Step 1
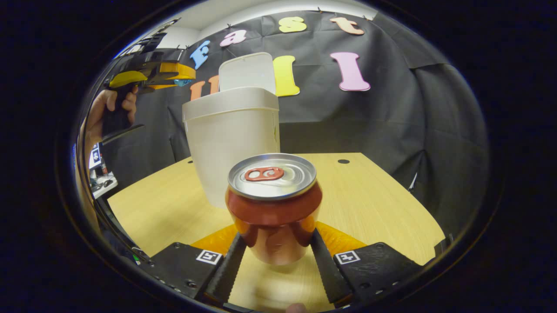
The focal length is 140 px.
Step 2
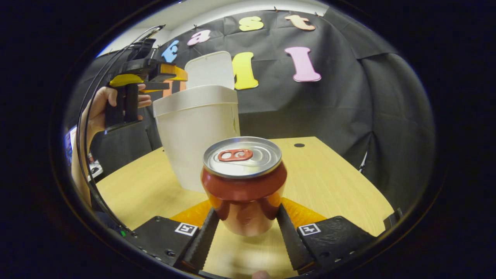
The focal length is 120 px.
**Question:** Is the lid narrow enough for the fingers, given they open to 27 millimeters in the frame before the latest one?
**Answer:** Nope.

